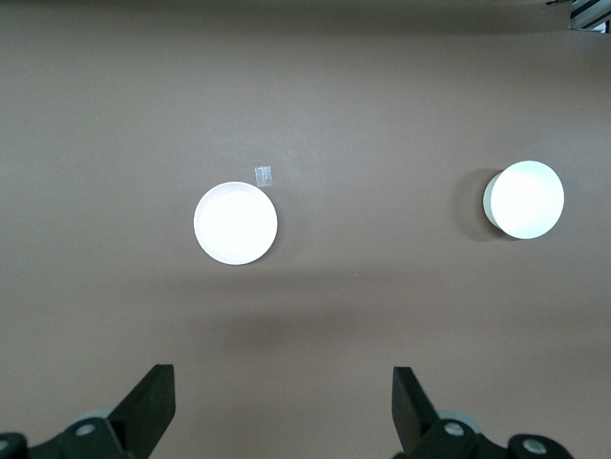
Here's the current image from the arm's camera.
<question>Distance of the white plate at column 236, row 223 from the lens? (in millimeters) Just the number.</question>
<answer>567</answer>
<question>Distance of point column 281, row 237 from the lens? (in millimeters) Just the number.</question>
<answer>579</answer>
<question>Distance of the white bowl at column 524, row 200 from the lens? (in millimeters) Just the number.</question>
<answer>576</answer>
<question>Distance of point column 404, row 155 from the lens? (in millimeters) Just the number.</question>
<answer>580</answer>
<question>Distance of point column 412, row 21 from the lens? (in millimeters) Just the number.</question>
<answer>565</answer>
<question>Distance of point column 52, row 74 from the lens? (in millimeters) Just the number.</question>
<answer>536</answer>
